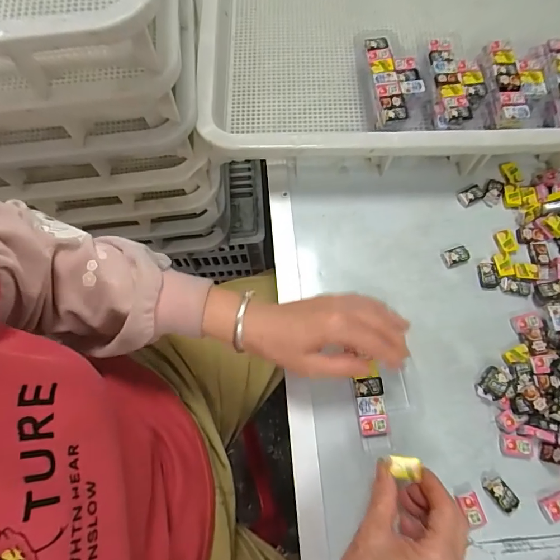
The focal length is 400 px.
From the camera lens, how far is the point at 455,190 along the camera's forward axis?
1.540 feet

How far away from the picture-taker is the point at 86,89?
0.345m

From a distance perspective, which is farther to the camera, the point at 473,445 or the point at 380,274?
the point at 380,274

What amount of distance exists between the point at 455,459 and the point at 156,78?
439 millimetres

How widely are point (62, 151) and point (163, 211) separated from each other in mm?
143

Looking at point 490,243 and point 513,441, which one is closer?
point 513,441

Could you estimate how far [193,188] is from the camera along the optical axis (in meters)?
0.527

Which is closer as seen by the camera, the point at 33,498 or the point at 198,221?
the point at 33,498

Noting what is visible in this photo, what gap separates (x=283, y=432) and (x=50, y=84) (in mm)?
838

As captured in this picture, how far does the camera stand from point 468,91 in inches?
17.57

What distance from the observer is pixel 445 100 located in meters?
0.446

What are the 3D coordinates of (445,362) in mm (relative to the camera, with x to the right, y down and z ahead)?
(167, 84, 400)

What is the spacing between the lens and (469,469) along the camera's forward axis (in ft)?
1.185

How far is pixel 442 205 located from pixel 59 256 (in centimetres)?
39.9

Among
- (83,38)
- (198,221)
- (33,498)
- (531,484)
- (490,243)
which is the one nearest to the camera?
(33,498)

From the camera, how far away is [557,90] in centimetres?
44.5

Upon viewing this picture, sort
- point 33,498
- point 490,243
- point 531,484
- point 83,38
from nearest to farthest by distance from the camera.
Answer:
point 33,498 → point 83,38 → point 531,484 → point 490,243

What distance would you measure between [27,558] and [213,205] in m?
0.441

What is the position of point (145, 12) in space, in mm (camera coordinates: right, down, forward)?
(-100, -199, 297)

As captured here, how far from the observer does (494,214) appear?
1.494ft

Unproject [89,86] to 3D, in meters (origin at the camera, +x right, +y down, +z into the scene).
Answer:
(-0.164, -0.166, 0.344)

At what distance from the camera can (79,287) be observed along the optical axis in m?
0.315

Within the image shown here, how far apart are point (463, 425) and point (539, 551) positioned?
11.3 centimetres
